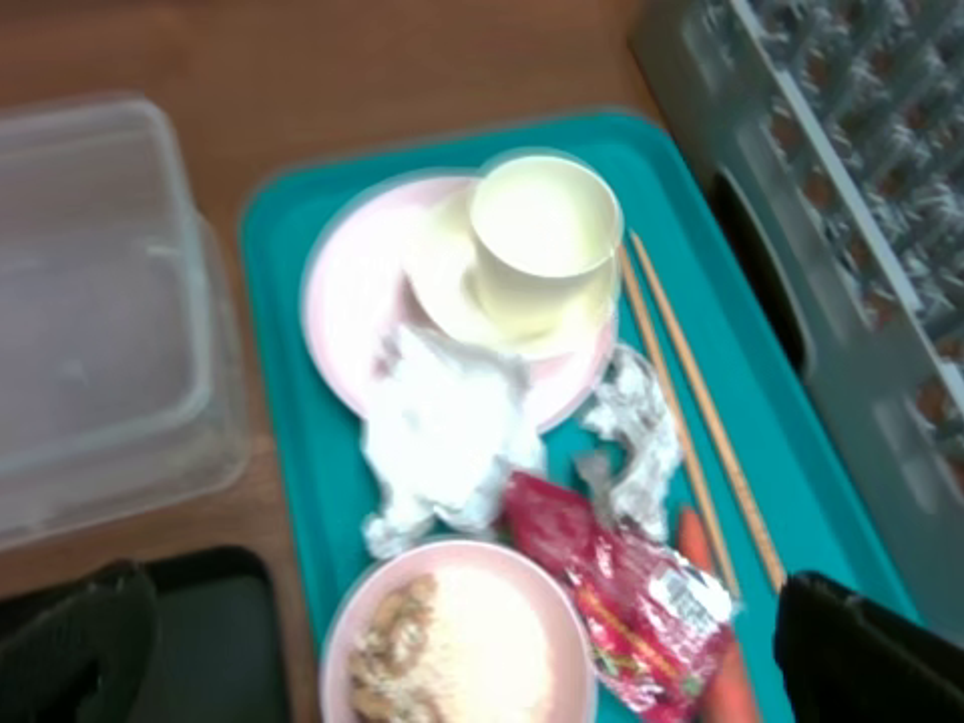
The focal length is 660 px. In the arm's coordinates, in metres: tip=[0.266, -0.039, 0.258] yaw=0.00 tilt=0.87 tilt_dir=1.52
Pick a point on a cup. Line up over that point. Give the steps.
Cup: at (543, 203)
Where the gripper would land: (431, 634)
Gap right in the picture ≈ 0.053 m
Gap up in the picture ≈ 0.216 m
Picture right, in the arm's axes = (cos(yaw), sin(yaw)) = (cos(0.00), sin(0.00)) = (1.000, 0.000)
Picture up, in the arm's axes = (-sin(yaw), cos(yaw)) = (0.000, 1.000)
Move = gap right × picture right + gap up × picture up = 0.053 × (1.000, 0.000) + 0.216 × (0.000, 1.000) = (0.053, 0.216) m
Target = tip + move = (0.266, -0.039) + (0.053, 0.216) = (0.319, 0.177) m
Distance to move = √(0.053² + 0.216²) = 0.222 m
Lined up before moving (within 0.02 m)? 0.222 ≥ 0.02, so no
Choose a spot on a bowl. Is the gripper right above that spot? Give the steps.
Bowl: at (491, 559)
Where the gripper would land: (431, 634)
Gap right in the picture ≈ 0.027 m
Gap up in the picture ≈ 0.033 m
Picture right, in the arm's axes = (cos(yaw), sin(yaw)) = (cos(0.00), sin(0.00)) = (1.000, 0.000)
Picture up, in the arm's axes = (-sin(yaw), cos(yaw)) = (0.000, 1.000)
Move = gap right × picture right + gap up × picture up = 0.027 × (1.000, 0.000) + 0.033 × (0.000, 1.000) = (0.027, 0.033) m
Target = tip + move = (0.266, -0.039) + (0.027, 0.033) = (0.293, -0.006) m
Distance to move = √(0.027² + 0.033²) = 0.043 m
Lined up (within 0.02 m)? 0.043 ≥ 0.02, so no
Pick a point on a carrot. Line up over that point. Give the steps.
Carrot: at (736, 683)
Where the gripper would land: (431, 634)
Gap right in the picture ≈ 0.146 m
Gap up in the picture ≈ -0.022 m
Picture right, in the arm's axes = (cos(yaw), sin(yaw)) = (cos(0.00), sin(0.00)) = (1.000, 0.000)
Picture up, in the arm's axes = (-sin(yaw), cos(yaw)) = (0.000, 1.000)
Move = gap right × picture right + gap up × picture up = 0.146 × (1.000, 0.000) + (-0.022) × (0.000, 1.000) = (0.146, -0.022) m
Target = tip + move = (0.266, -0.039) + (0.146, -0.022) = (0.412, -0.061) m
Distance to move = √(0.146² + (-0.022)²) = 0.148 m
Lined up before moving (within 0.02 m)? 0.148 ≥ 0.02, so no
